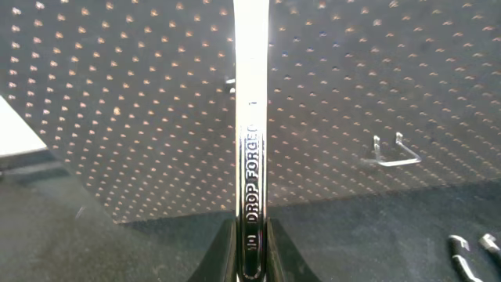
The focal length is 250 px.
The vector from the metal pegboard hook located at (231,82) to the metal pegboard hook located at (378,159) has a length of 226 mm.
